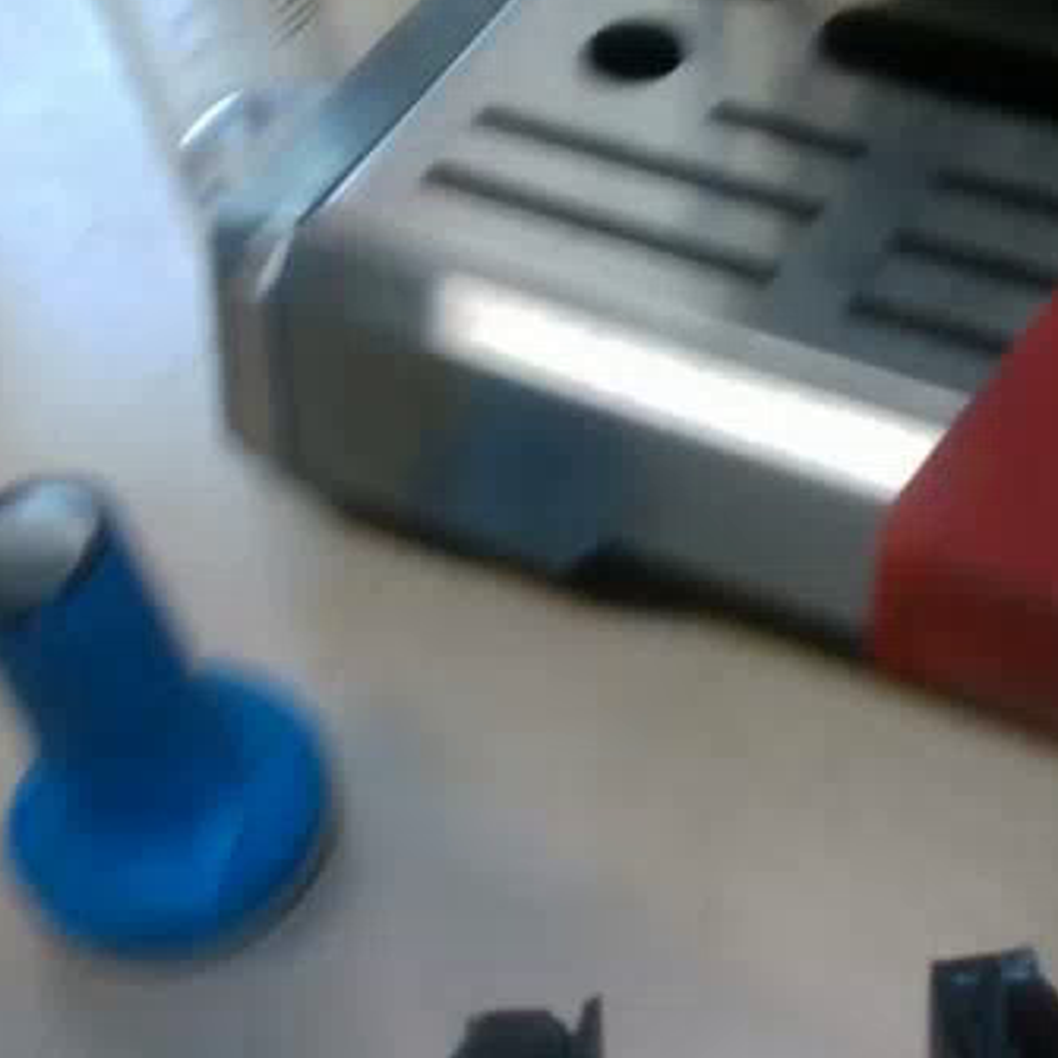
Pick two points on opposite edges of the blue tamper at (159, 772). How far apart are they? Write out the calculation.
Actual size ≈ 7.4 cm
Opposite edges: (94, 486), (200, 948)
Size in the image = √((200 - 94)² + (948 - 486)²) = 474 px
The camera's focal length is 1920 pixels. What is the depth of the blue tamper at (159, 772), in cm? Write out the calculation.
Depth = focal length × actual size / size in the image = 1920 × 7.4 / 474 = 30.0 cm
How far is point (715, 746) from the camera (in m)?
0.320
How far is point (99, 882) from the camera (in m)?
0.299
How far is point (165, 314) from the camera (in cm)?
39.7
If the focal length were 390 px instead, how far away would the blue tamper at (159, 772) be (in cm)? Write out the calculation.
Depth = focal length × actual size / size in the image = 390 × 7.4 / 474 = 6.1 cm
